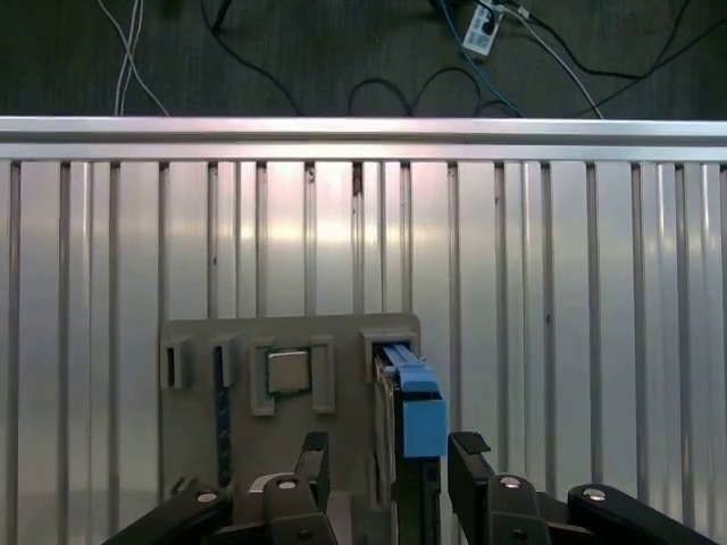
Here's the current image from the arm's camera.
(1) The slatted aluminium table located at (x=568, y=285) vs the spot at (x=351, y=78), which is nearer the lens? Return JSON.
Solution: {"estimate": "slatted aluminium table located at (x=568, y=285)"}
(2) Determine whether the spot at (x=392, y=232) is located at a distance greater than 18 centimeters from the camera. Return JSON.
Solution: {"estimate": true}
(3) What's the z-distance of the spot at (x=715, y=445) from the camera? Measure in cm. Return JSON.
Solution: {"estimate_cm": 38}
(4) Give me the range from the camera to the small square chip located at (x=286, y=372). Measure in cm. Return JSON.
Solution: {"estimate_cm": 35}
